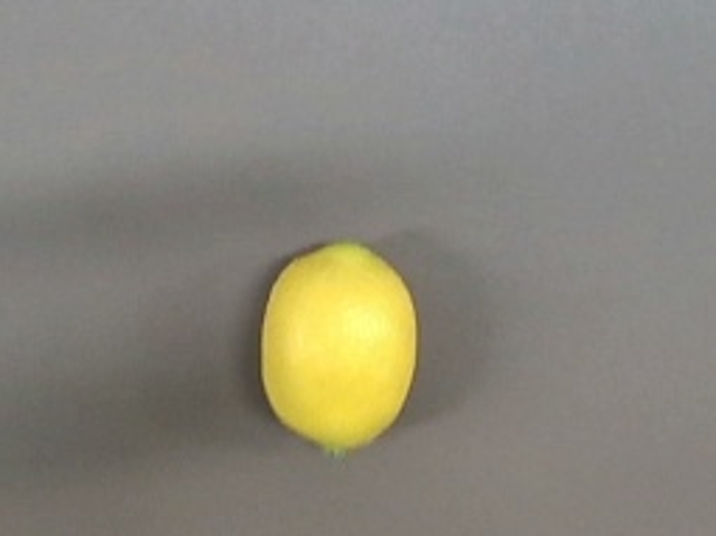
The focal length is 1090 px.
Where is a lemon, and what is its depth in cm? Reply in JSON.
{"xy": [338, 329], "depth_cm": 42.6}
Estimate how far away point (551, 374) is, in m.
0.48
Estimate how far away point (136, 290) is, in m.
0.48
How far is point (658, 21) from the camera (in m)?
0.46
